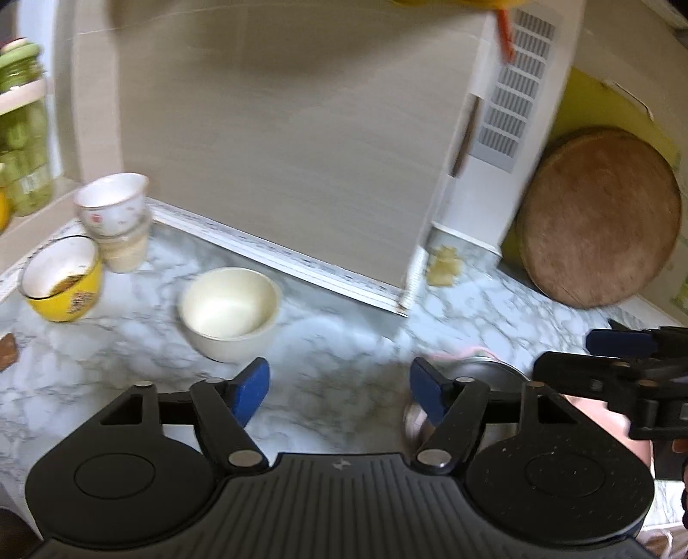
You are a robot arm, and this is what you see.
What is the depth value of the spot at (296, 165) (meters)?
0.326 meters.
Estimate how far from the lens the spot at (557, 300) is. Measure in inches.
About 21.9 inches.
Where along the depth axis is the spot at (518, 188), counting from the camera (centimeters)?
Roughly 46.6 centimeters from the viewpoint.
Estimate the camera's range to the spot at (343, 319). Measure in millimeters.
That's 413 millimeters.
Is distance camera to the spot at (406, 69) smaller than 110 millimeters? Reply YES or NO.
NO
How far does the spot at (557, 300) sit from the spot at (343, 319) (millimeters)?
Estimated: 467 millimeters.
